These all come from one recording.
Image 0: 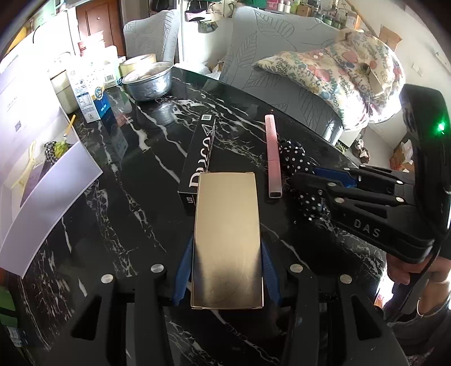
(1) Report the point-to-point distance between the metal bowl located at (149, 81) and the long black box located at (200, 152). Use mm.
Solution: 179 mm
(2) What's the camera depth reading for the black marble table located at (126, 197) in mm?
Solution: 163 mm
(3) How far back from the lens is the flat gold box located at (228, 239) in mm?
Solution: 108 mm
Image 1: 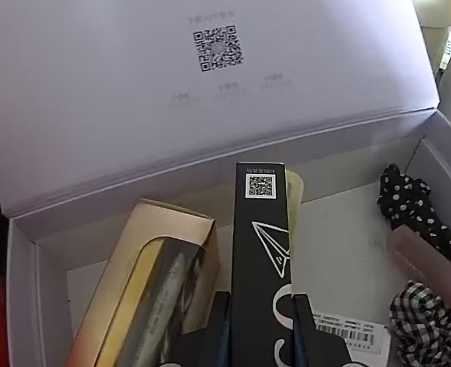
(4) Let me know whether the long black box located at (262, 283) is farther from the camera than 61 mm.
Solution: Yes
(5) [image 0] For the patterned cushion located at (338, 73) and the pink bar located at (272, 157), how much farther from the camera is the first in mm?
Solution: 45 mm
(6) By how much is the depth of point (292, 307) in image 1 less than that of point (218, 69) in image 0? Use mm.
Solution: 1477 mm
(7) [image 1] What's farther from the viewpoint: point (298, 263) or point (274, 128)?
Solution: Point (298, 263)
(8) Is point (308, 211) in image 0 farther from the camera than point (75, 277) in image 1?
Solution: No
